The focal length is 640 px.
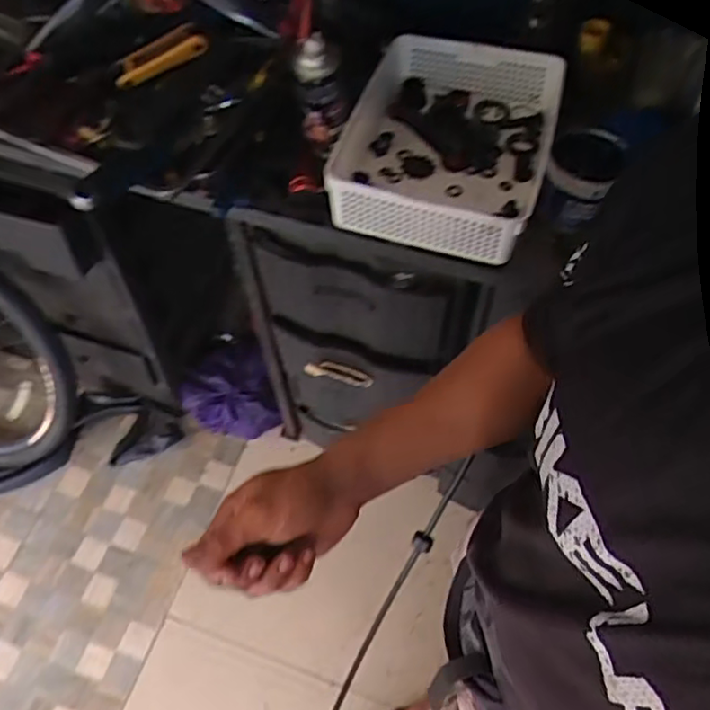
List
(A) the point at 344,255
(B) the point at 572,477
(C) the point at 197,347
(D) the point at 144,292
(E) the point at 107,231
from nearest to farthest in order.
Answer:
(B) the point at 572,477
(A) the point at 344,255
(E) the point at 107,231
(D) the point at 144,292
(C) the point at 197,347

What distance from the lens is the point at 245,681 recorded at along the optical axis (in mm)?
1382

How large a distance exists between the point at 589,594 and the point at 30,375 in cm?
179.2

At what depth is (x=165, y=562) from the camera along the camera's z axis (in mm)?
1471

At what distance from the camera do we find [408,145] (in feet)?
2.903

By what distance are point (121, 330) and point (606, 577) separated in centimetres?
123.6

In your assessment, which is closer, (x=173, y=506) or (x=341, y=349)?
(x=341, y=349)

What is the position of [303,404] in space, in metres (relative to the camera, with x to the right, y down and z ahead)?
(-0.111, 0.108, 1.379)

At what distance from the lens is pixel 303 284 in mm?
951

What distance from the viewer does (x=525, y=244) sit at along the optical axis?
821mm

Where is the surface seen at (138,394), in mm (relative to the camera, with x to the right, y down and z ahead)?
(-567, 103, 1677)

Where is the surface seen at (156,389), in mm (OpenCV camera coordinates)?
(-498, 87, 1608)

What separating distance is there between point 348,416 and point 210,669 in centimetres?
61.9

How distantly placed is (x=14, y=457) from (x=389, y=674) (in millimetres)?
1041

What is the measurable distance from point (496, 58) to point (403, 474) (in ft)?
2.132

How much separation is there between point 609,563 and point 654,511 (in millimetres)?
47

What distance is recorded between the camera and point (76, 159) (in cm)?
80.6

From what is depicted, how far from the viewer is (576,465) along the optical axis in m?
0.320

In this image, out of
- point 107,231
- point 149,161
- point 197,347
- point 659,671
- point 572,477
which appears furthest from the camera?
point 197,347

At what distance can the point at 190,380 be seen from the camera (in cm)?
161.7

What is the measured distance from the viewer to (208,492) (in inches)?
62.02

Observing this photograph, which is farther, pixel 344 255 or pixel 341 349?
pixel 341 349

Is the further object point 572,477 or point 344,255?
point 344,255
